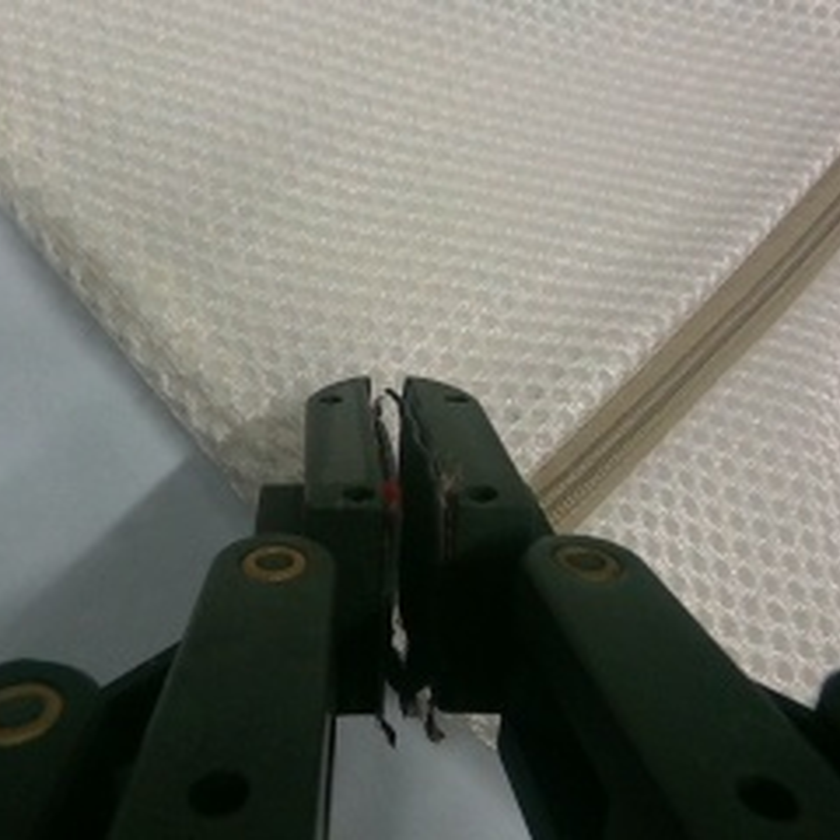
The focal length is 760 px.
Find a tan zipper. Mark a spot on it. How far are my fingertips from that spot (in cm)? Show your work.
Where the fingertips would meet: pixel (384, 463), depth ≈ 11.2 cm
Tan zipper: pixel (631, 421), depth ≈ 12.7 cm
Forward = object depth − fingertip depth = 12.7 − 11.2 = 1.5 cm
Right of the fingertips ≈ 4.3 cm
Down from the fingertips ≈ -0.6 cm
Distance = √(forward² + right² + down²) = √(1.5² + 4.3² + (-0.6)²) = 4.6 cm
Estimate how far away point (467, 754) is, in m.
0.110
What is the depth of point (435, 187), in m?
0.133
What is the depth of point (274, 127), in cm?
12.9
